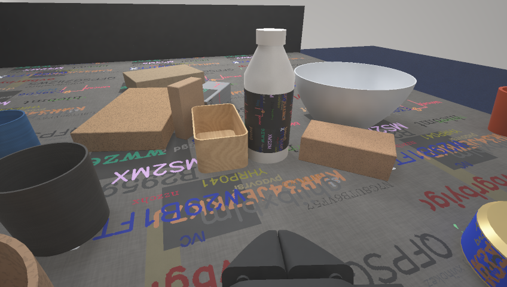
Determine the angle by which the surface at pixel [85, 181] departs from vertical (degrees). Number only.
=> 1
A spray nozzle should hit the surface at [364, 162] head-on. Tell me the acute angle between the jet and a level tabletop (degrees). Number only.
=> 0
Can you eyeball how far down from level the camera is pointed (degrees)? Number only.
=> 30
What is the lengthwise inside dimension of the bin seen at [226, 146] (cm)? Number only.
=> 9.7
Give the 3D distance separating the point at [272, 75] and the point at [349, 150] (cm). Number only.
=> 11.6
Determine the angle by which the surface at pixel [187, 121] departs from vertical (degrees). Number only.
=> 0
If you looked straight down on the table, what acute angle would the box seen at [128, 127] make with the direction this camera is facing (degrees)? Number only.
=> 4
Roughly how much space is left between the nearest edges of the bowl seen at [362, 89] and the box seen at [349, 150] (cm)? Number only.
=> 2.0
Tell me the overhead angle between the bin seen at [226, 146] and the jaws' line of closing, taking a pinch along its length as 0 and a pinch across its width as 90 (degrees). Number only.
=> 75
